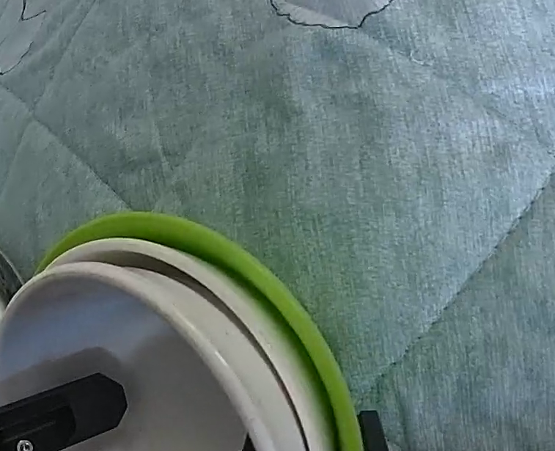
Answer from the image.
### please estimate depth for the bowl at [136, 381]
about 0.138 m

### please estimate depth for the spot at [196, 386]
about 0.132 m

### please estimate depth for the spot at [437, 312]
about 0.121 m

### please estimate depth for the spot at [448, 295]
about 0.120 m

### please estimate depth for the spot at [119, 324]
about 0.130 m

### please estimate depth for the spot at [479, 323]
about 0.115 m

